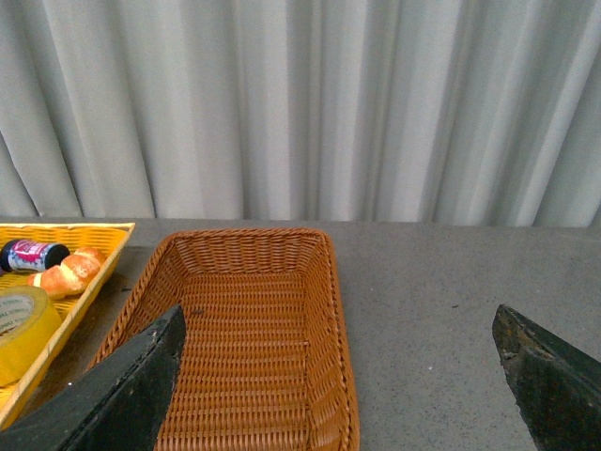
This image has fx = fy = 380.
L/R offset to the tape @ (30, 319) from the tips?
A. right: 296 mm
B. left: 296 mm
B. left: 296 mm
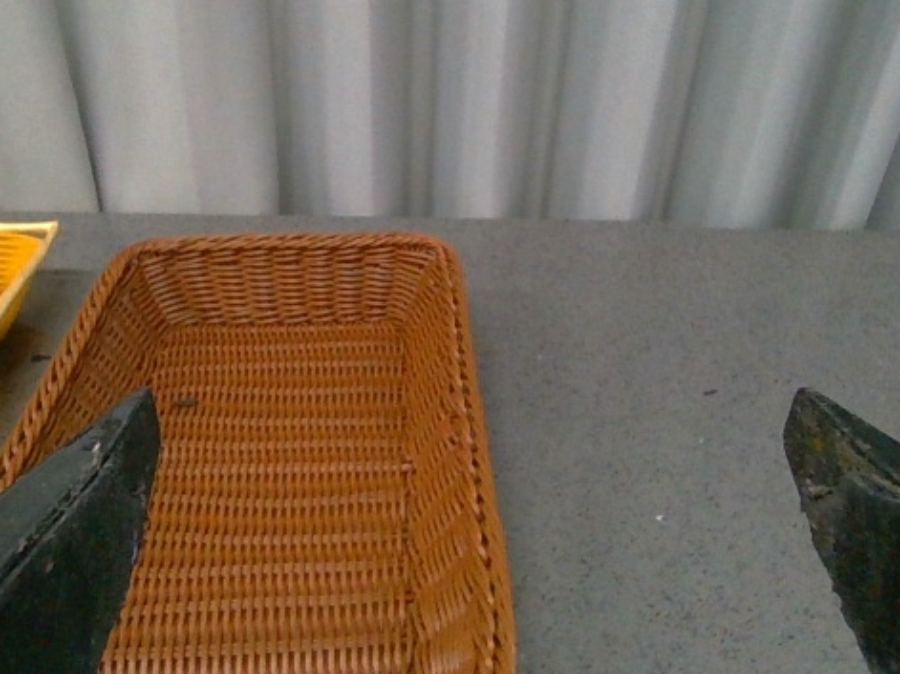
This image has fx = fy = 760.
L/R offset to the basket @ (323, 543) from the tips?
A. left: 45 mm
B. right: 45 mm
A. left: 45 mm
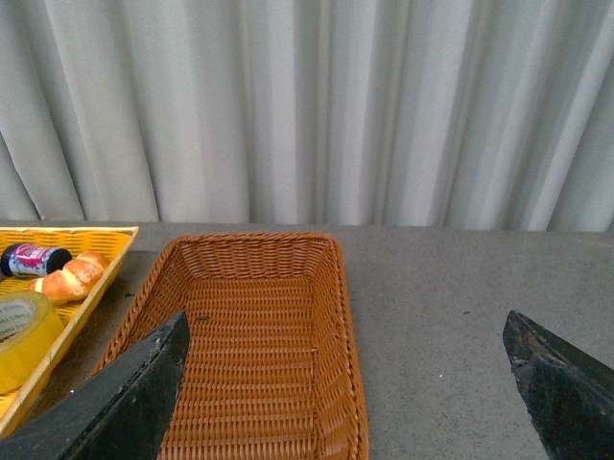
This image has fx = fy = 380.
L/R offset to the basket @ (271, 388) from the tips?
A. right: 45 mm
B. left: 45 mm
B. left: 45 mm
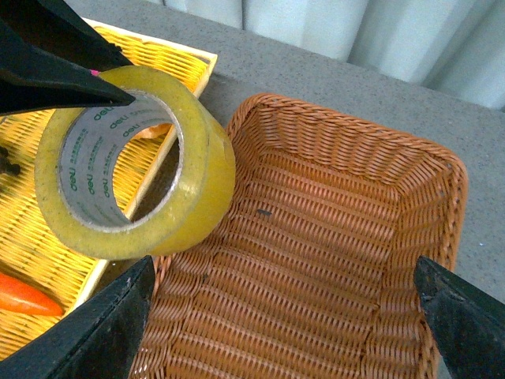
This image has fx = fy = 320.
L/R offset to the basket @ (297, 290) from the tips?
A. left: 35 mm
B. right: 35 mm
B. right: 35 mm
